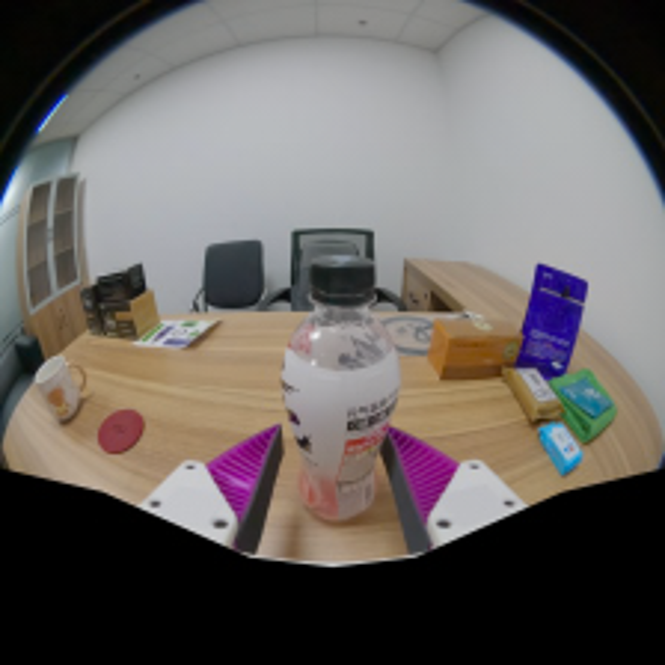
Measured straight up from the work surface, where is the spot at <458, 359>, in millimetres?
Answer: 37 mm
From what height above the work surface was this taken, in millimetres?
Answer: 232 mm
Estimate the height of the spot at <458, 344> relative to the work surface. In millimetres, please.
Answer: 63 mm
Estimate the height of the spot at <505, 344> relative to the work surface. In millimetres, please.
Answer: 61 mm
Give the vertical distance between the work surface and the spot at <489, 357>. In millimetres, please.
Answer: 39 mm
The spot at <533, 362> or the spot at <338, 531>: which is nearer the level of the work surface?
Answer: The spot at <338, 531>
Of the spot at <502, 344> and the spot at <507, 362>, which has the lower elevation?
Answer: The spot at <507, 362>
